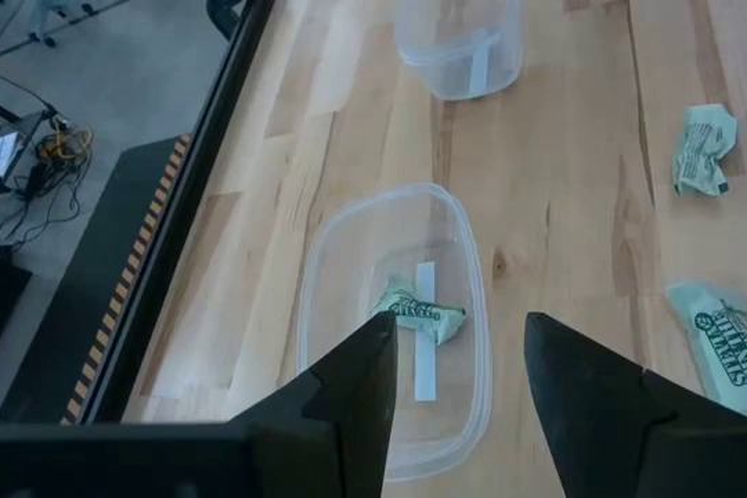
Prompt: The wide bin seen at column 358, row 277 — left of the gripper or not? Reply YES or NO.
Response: YES.

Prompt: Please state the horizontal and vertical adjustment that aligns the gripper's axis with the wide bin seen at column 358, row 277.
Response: Left: 5.2 cm; down: 6.0 cm.

